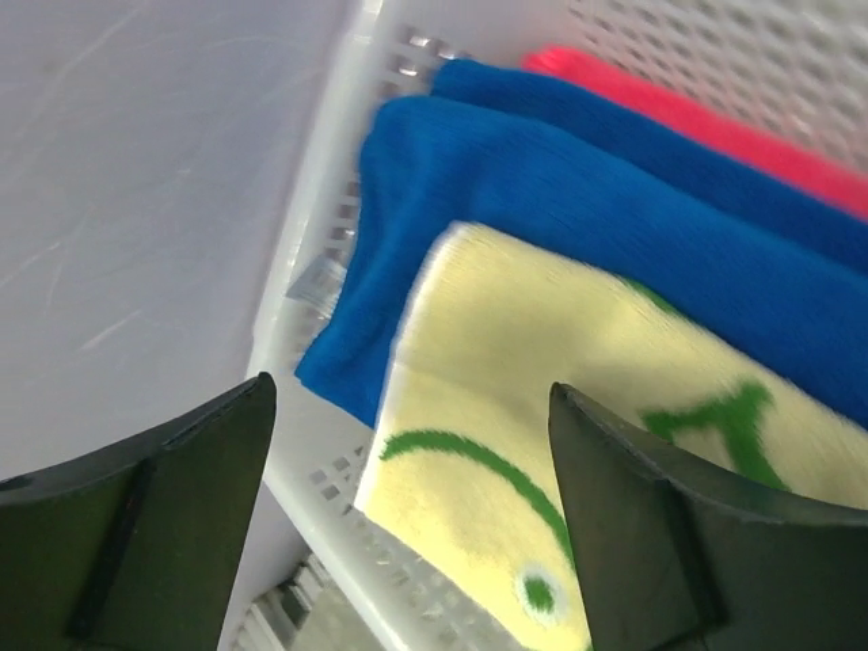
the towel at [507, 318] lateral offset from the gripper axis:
right 0.027 metres
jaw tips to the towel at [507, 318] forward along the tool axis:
0.017 metres
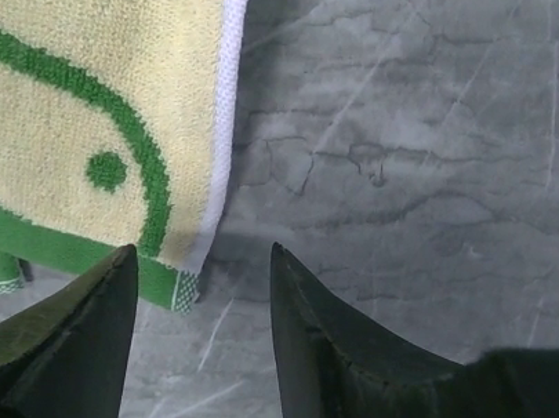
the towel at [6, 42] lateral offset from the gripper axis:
left 0.050 metres
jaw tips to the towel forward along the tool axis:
0.036 metres
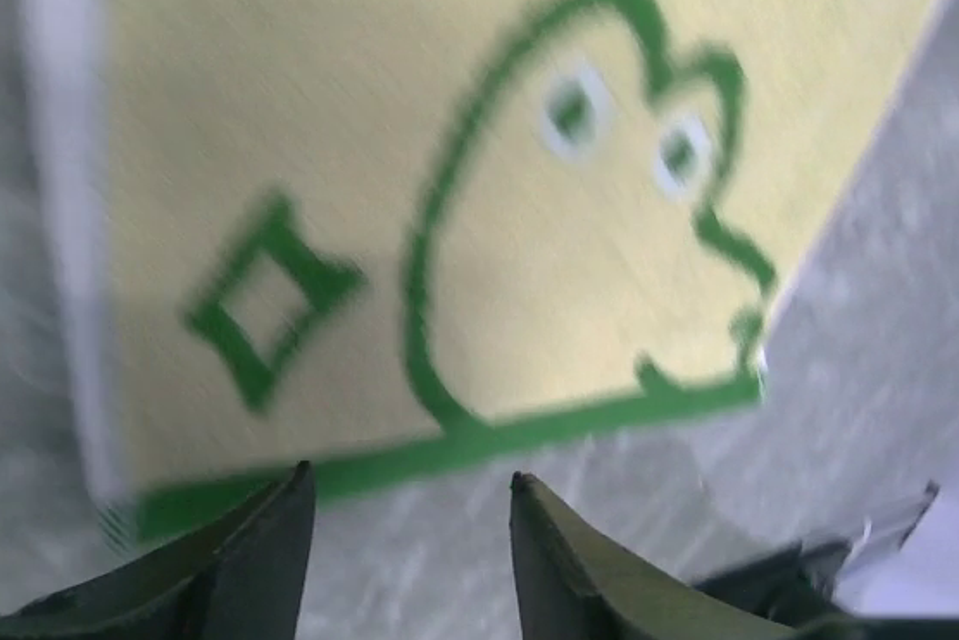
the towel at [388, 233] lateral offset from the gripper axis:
left 0.005 metres
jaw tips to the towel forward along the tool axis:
0.040 metres
